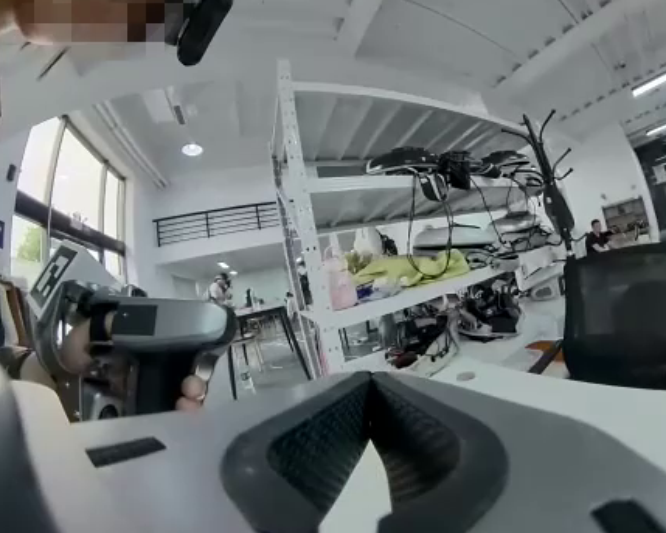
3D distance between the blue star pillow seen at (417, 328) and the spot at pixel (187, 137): blue star pillow not visible
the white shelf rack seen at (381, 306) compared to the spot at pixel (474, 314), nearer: the white shelf rack seen at (381, 306)
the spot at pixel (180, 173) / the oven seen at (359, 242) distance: no oven in view
